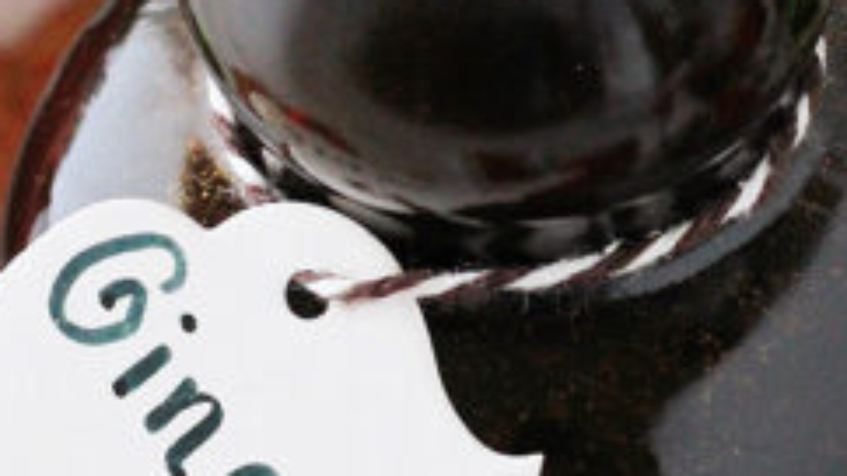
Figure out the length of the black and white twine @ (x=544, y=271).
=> My estimate is 3 cm.
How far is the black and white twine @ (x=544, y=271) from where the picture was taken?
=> 27 cm or so.
